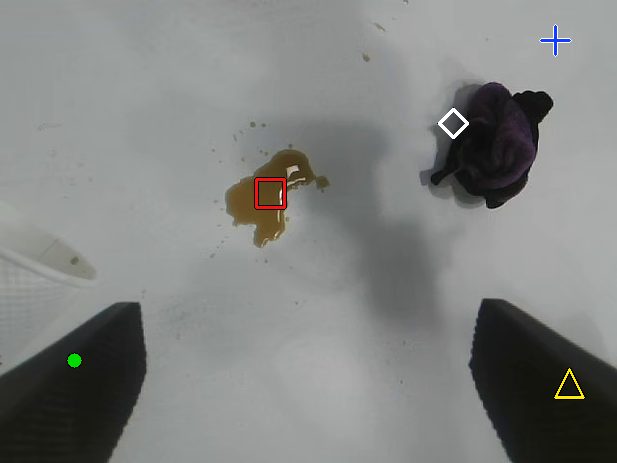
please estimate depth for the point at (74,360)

9.0 centimetres

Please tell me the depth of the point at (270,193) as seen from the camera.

32.7 centimetres

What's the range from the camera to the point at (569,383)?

8.2 centimetres

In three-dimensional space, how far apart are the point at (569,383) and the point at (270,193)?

25.9 centimetres

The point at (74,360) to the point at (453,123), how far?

38.1 centimetres

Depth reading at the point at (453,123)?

41.9 centimetres

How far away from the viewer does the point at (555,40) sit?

49.3 centimetres

